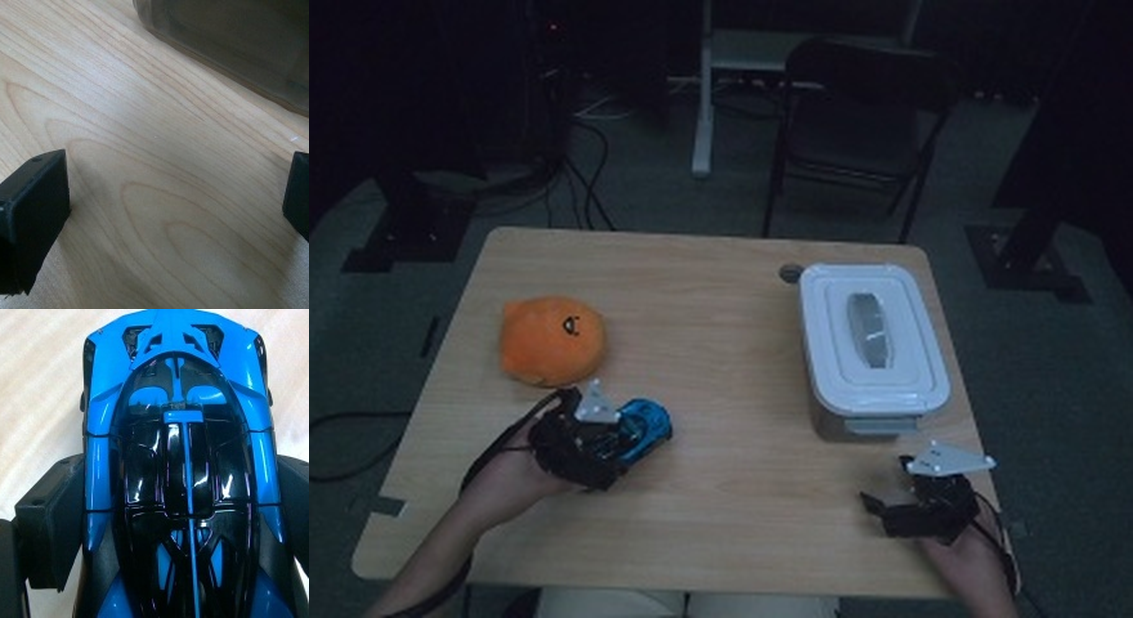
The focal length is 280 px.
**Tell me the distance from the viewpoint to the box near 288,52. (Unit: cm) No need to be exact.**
11

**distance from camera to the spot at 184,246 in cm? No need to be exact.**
10

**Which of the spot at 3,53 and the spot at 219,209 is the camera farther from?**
spot at 3,53

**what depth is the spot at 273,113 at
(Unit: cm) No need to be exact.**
12

